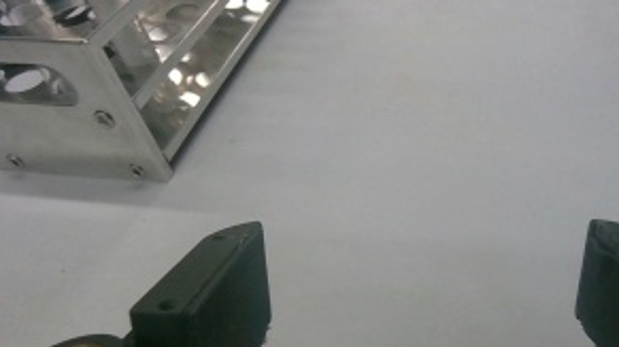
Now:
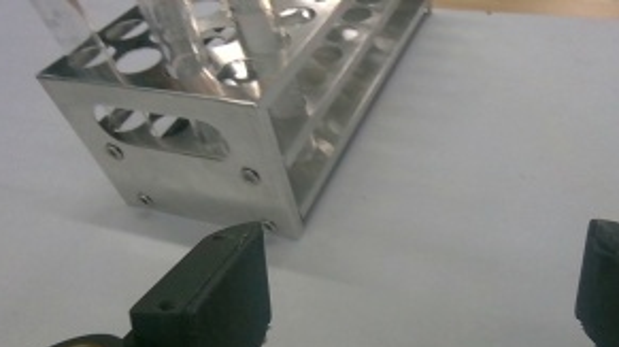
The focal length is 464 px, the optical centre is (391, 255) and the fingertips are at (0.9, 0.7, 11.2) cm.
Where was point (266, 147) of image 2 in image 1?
[110, 86]
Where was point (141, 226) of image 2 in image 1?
[15, 187]
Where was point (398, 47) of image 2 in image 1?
[269, 8]
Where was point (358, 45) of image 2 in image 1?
[214, 1]
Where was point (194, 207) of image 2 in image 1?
[63, 162]
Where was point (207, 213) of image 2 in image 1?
[77, 167]
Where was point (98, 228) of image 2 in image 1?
out of view
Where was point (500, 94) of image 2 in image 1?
[367, 44]
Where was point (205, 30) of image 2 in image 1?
out of view
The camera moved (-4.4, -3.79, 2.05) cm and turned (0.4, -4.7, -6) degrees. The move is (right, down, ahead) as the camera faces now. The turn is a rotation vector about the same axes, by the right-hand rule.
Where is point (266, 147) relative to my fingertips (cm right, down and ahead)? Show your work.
Same point in image 1: (110, 86)
Lens distortion: small
Corrected for the turn = (110, 86) rotated by (-0.4, 4.7, 6) degrees = (178, 72)
Parallax in x = 178 - 266 = -88 px
Pixels from centre = 178 - 391 = -213 px
Depth = (focal length * move right - pixels from centre * move ahead) / parallax = (464 * (-4.4) - (-213) * 2.05) / (-88) = (-2041.6 - (-436.65)) / (-88) = -1604.95 / (-88) = 18.2 cm
Right of the camera = (x - centre x) * depth / focal length = (266 - 391) * 18.2 / 464 = -4.9 cm
Down from the camera = (y - centre y) * depth / focal length = (147 - 255) * 18.2 / 464 = -4.2 cm
From the fingertips = (right, down, depth) - fingertips = (-4.9, -4.2, 18.2) - (0.9, 0.7, 11.2) = (-5.8, -4.9, 7.0) cm
Between the fingers? no
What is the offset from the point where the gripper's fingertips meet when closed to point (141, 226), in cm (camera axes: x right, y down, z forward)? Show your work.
Same point in image 1: (15, 187)
Lens distortion: small
Corrected for the turn = (15, 187) rotated by (-0.4, 4.7, 6) degrees = (83, 160)
Parallax in y = 160 - 226 = -66 px
Pixels from centre = 160 - 255 = -95 px
Depth = (focal length * move down - pixels from centre * move ahead) / parallax = (464 * (-3.79) - (-95) * 2.05) / (-66) = (-1758.56 - (-194.75)) / (-66) = -1563.81 / (-66) = 23.7 cm
Right of the camera = (x - centre x) * depth / focal length = (141 - 391) * 23.7 / 464 = -12.8 cm
Down from the camera = (y - centre y) * depth / focal length = (226 - 255) * 23.7 / 464 = -1.5 cm
From the fingertips = (right, down, depth) - fingertips = (-12.8, -1.5, 23.7) - (0.9, 0.7, 11.2) = (-13.7, -2.2, 12.5) cm
Between the fingers? no
